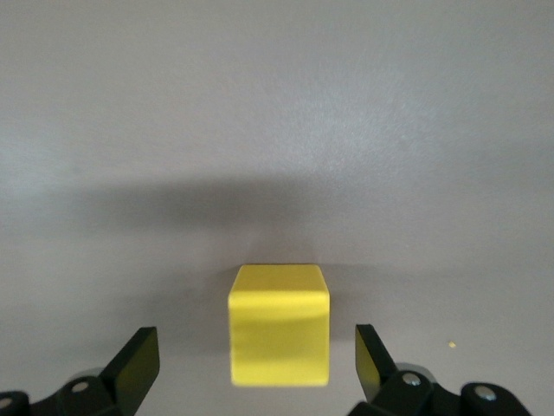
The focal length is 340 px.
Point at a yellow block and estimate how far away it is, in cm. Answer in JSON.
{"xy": [278, 301], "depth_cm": 15.8}
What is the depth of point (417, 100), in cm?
19.4
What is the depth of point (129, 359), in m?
0.121
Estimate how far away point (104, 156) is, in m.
0.200
